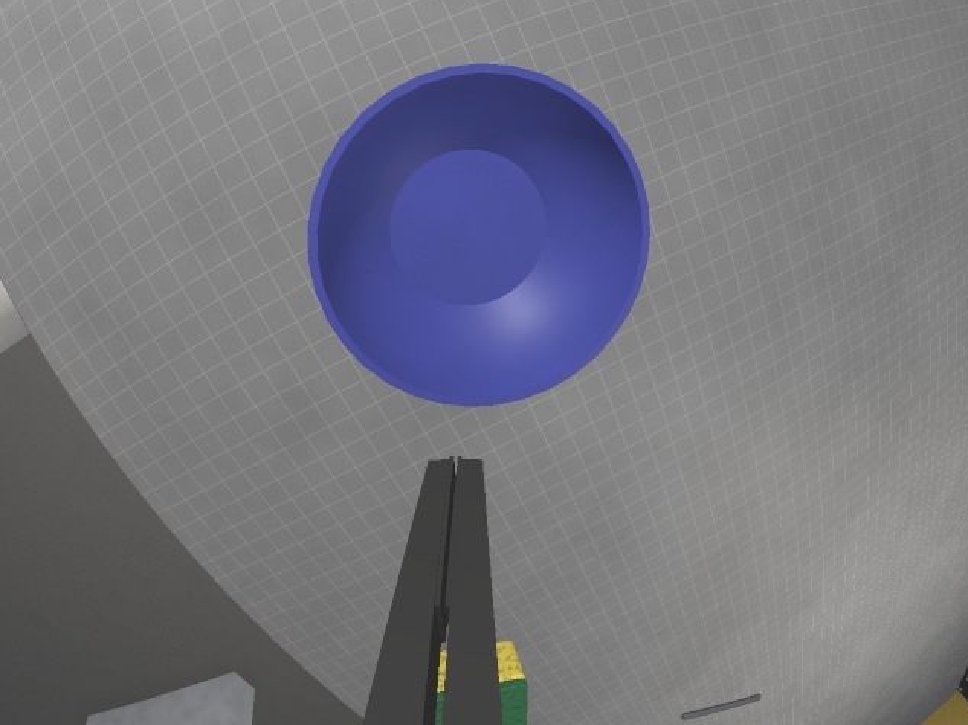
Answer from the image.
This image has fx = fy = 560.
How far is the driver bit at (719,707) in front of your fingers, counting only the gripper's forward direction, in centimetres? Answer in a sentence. Ignoring sideways offset, the driver bit at (719,707) is ahead of the fingertips along the gripper's pointing direction by 11.2 centimetres.
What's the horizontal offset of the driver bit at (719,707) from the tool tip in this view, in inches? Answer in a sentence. The side offset from the fingertips to the driver bit at (719,707) works out to 7.6 inches right.
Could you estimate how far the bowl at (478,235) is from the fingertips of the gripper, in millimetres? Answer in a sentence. The gap between the jaw tips and the bowl at (478,235) is about 115 millimetres.
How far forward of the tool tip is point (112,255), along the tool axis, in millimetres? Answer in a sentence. Only counting the approach direction, point (112,255) is forward of the fingertip plane by 87 millimetres.
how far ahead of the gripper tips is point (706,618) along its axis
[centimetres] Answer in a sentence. Along the tool axis, point (706,618) sits beyond the tool tip by 12.0 centimetres.
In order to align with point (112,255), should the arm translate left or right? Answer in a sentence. In the photo, point (112,255) is found to the left of the gripper.
